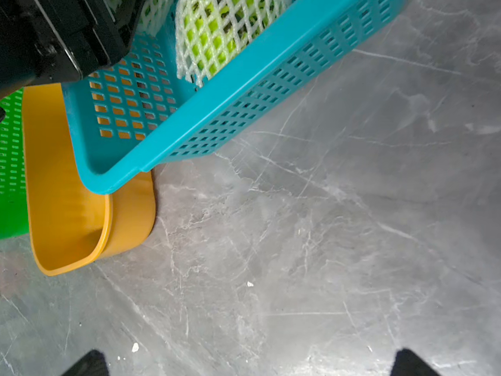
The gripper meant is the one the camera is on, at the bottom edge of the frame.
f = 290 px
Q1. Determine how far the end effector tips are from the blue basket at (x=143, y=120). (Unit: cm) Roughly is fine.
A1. 21cm

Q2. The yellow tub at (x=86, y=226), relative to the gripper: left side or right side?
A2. left

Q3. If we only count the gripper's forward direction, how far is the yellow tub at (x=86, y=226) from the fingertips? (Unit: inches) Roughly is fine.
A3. 10in

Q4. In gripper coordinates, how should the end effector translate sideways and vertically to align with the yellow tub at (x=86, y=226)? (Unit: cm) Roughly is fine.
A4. left by 21cm, down by 11cm

